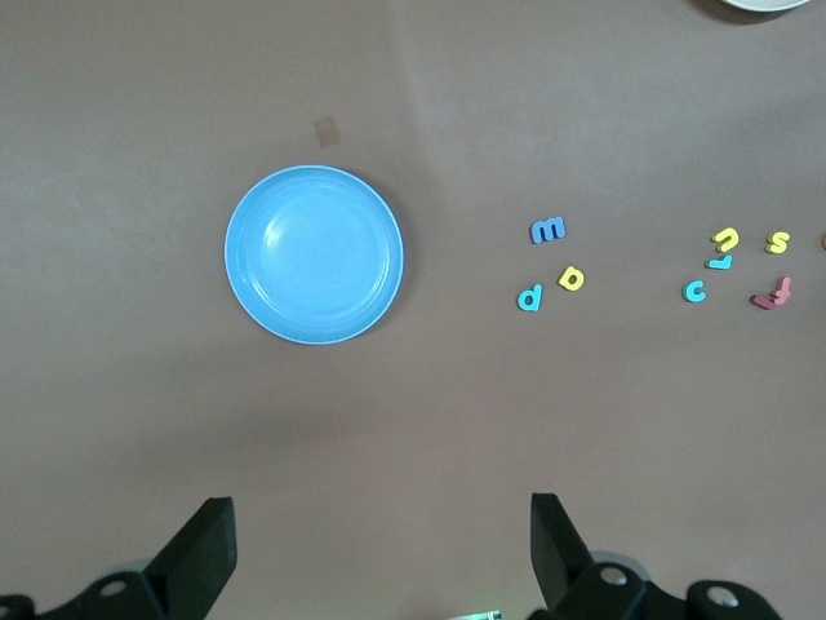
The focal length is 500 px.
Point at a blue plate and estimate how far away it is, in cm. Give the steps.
Pixel: (314, 252)
Opposite edges: (314, 165), (314, 344)
Apparent size = 344 - 165 = 179 px
Physical size: about 19.8 cm
Depth = focal length * physical size / apparent size = 500 * 19.8 / 179 = 55.3 cm
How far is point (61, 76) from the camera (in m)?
0.54
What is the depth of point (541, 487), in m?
0.63
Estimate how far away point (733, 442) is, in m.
0.63
